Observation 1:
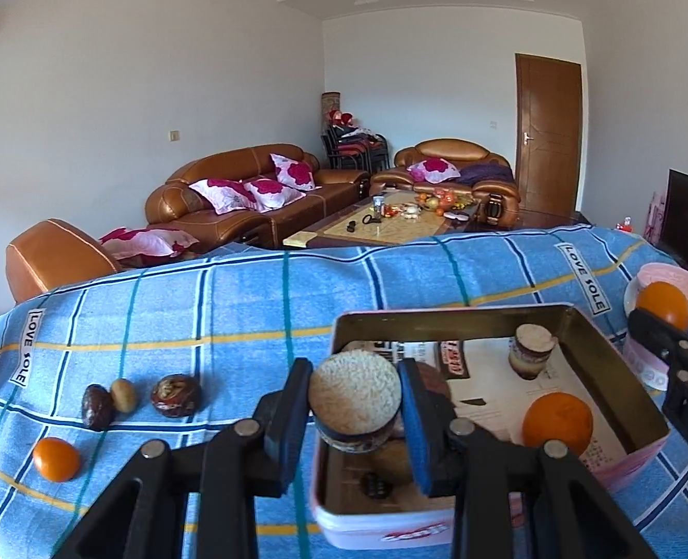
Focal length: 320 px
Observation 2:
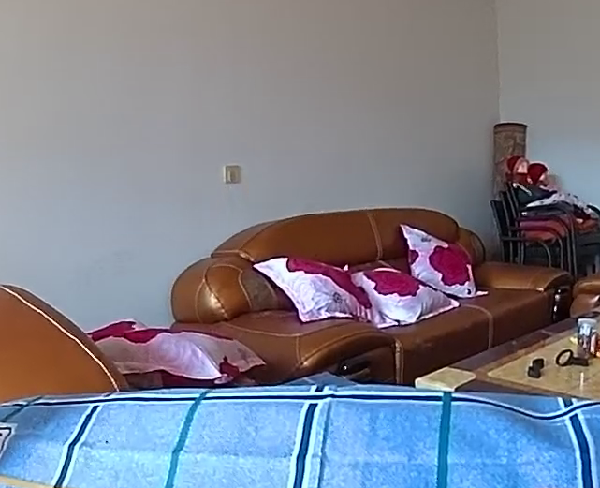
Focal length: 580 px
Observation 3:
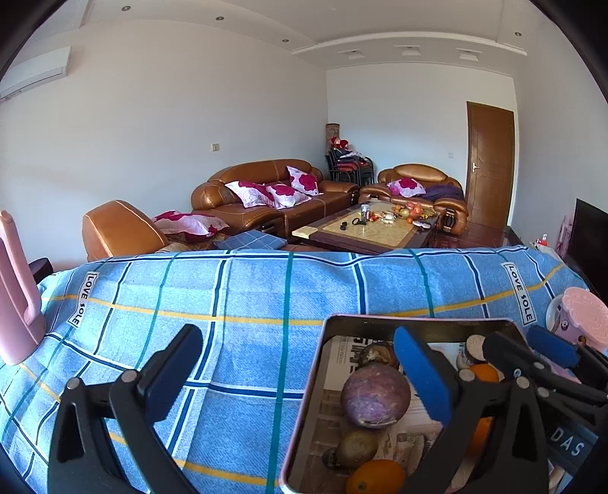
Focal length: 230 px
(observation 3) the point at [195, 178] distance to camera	89 inches
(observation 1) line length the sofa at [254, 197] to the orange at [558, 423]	95 inches
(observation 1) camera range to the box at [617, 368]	6 inches
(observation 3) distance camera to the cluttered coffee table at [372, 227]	59 inches
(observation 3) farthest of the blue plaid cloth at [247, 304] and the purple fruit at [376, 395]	The blue plaid cloth
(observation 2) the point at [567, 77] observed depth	158 inches
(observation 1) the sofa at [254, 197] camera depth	90 inches
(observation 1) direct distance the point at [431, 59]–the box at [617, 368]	171 inches
